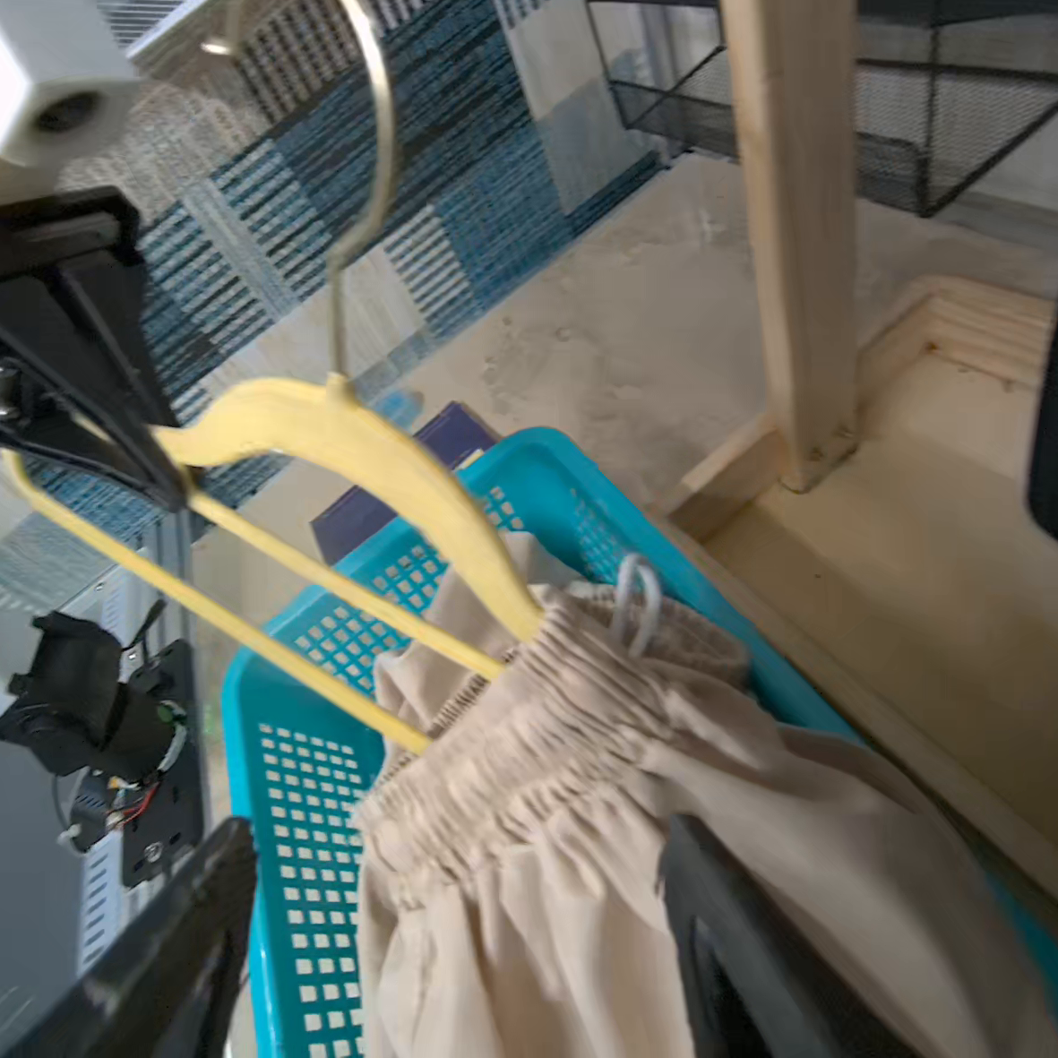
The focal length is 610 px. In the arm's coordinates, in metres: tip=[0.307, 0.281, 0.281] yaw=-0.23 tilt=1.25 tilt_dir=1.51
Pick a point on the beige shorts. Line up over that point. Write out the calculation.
Beige shorts: at (586, 821)
Going straight down, the gripper lands at: (720, 1025)
Error right in the image ≈ 0.001 m
Error up in the image ≈ 0.026 m
Image right, in the arm's axes = (cos(yaw), sin(yaw)) = (cos(-0.23), sin(-0.23)) = (0.974, -0.228)
Image up, in the arm's axes = (-sin(yaw), cos(yaw)) = (0.228, 0.974)
Move = error right × image right + error up × image up = 0.001 × (0.974, -0.228) + 0.026 × (0.228, 0.974) = (0.007, 0.025) m
New position = tip + move = (0.307, 0.281) + (0.007, 0.025) = (0.314, 0.306) m
Distance to move = √(0.007² + 0.025²) = 0.026 m
Lined up to begin with (within 0.02 m)? 0.026 ≥ 0.02, so no
